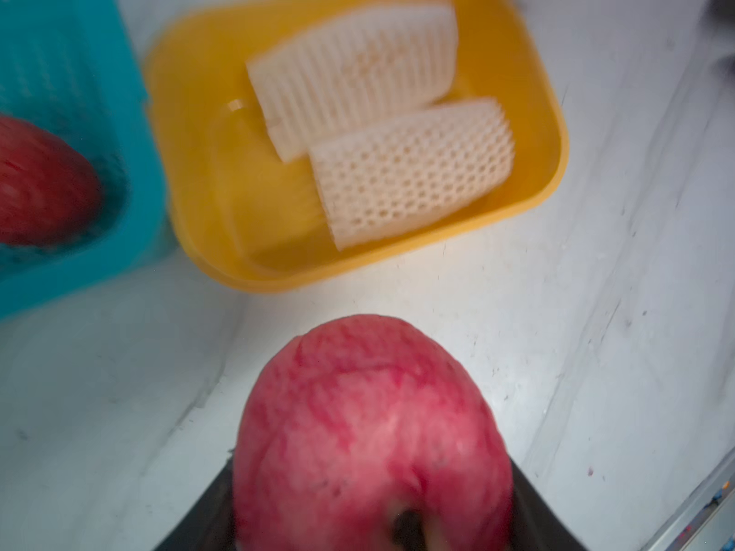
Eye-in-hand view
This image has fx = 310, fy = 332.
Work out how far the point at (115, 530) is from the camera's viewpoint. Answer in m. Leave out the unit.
0.197
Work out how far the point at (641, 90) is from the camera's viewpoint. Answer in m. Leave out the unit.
0.301
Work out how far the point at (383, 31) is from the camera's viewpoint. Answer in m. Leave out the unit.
0.200
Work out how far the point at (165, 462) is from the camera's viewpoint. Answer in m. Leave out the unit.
0.205
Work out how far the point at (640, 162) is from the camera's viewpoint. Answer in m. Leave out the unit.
0.288
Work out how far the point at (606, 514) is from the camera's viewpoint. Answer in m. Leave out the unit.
0.236
